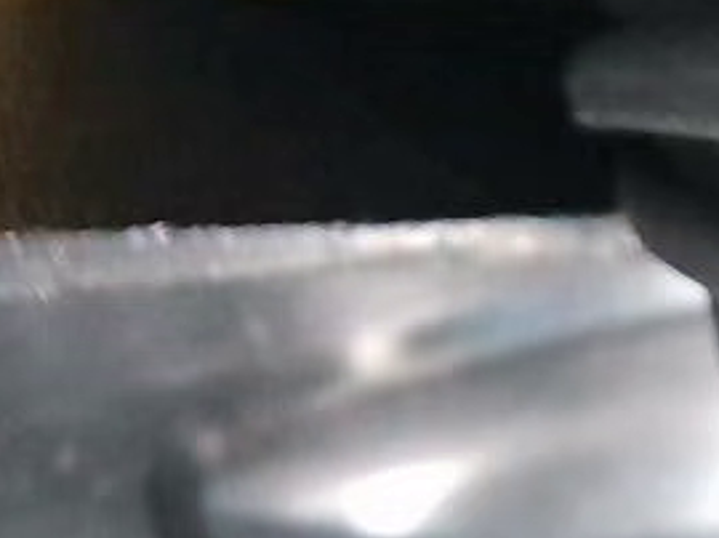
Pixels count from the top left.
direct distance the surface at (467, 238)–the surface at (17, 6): 4.9 cm.
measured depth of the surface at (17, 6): 8.3 cm.
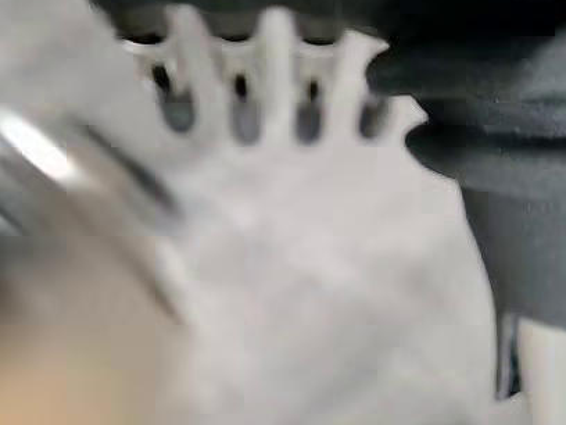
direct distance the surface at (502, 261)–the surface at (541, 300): 1.0 cm.
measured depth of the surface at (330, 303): 65.8 cm.
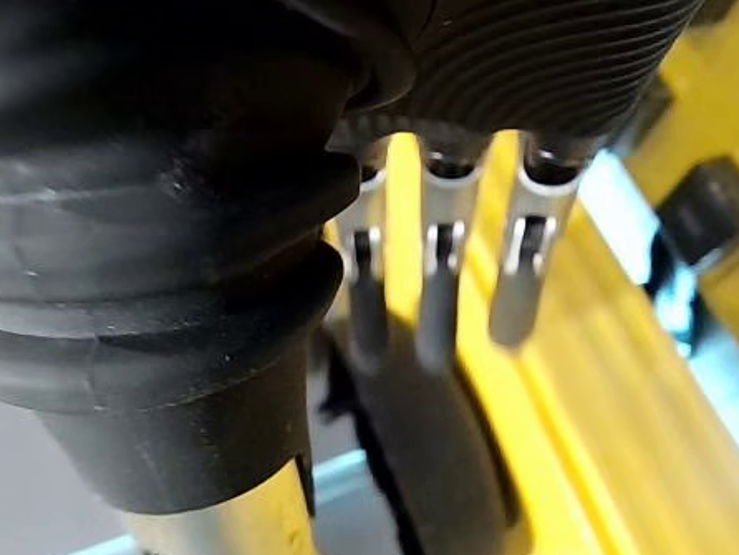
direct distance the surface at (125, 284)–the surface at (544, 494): 18.1 cm.
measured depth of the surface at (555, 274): 19.5 cm.
